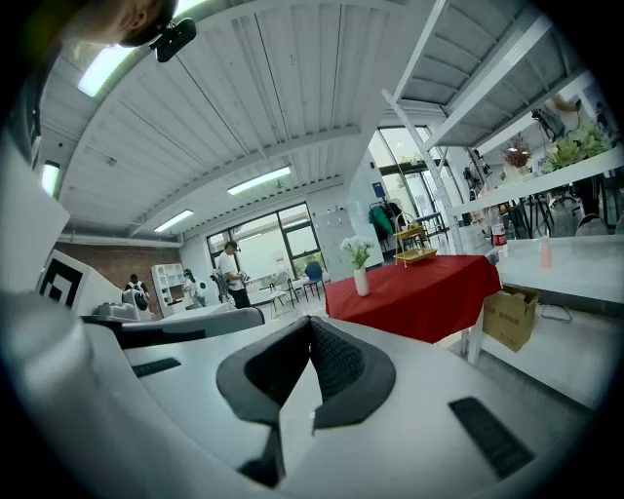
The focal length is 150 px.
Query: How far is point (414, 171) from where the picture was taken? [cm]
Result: 416.2 centimeters from the camera.
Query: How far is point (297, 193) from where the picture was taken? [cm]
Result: 393.2 centimeters from the camera.
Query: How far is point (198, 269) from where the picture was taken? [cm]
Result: 400.7 centimeters from the camera.
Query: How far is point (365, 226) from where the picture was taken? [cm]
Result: 340.0 centimeters from the camera.
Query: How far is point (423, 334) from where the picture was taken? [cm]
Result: 46.5 centimeters from the camera.
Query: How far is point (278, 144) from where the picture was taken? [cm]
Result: 210.1 centimeters from the camera.
